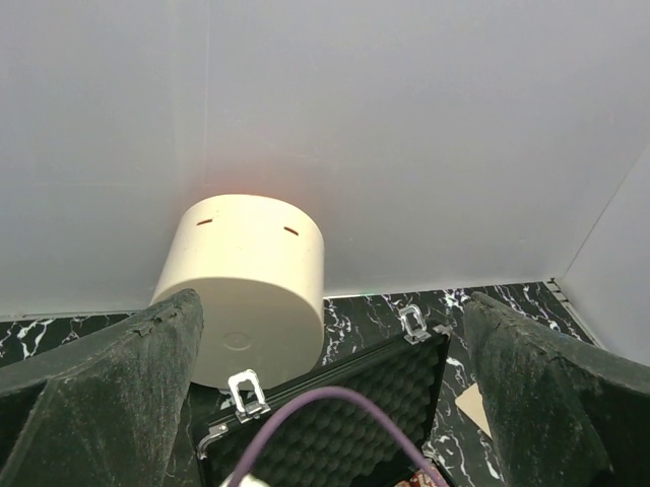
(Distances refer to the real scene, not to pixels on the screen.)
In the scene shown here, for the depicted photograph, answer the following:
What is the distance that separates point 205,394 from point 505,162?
0.619m

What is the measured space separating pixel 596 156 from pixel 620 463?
875 mm

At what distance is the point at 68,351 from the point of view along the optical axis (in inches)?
3.61

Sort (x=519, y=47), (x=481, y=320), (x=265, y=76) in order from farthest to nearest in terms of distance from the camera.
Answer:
(x=519, y=47), (x=265, y=76), (x=481, y=320)

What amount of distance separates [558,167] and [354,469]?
2.043ft

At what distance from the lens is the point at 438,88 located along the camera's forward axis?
64.0cm

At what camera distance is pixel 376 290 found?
88.5 centimetres

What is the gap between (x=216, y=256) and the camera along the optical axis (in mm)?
526

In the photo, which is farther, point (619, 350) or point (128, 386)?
point (619, 350)

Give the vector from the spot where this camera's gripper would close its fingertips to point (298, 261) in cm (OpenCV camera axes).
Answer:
(-3.6, 0.4, 41.6)

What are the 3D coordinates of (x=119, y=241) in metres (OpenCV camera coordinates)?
(-0.319, -0.002, 0.691)

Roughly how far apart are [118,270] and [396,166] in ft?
1.586

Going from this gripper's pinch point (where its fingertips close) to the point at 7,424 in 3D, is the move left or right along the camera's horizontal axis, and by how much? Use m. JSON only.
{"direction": "left", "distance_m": 0.048}

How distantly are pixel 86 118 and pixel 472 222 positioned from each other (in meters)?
0.651

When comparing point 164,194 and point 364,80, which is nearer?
point 364,80

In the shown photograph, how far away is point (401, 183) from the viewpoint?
0.734 m

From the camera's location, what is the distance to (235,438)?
390mm

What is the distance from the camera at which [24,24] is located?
494 millimetres

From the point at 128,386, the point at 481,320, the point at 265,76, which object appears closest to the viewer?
the point at 128,386

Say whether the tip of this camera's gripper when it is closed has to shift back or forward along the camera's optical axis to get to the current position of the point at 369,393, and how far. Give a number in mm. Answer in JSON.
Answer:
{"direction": "forward", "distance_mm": 333}

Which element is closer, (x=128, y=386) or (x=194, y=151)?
(x=128, y=386)

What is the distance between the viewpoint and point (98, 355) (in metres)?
0.089

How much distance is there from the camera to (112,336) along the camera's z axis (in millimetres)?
100

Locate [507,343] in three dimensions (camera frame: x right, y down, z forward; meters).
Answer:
(0.047, 0.026, 0.110)

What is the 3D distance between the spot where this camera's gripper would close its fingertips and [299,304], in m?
0.390

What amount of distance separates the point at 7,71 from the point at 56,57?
0.189 feet

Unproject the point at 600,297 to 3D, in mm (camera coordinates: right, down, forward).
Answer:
(579, 114, 895)
